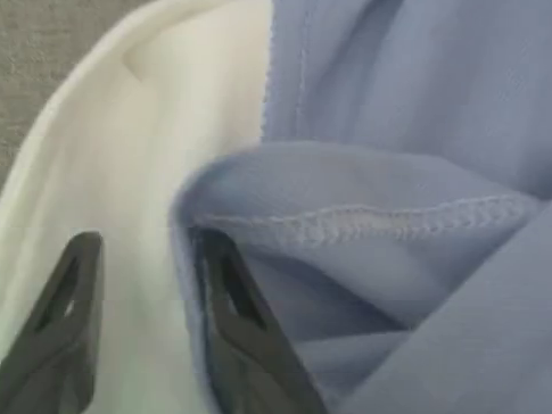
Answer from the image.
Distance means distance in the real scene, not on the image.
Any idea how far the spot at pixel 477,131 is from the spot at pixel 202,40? About 6.7 centimeters.
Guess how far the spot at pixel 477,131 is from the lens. About 13.4 centimeters.
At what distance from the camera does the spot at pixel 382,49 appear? About 14.0 centimeters.
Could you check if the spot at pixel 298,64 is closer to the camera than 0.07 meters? No.
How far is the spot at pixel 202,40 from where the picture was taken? About 13.7 centimeters.
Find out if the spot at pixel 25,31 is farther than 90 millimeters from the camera Yes.
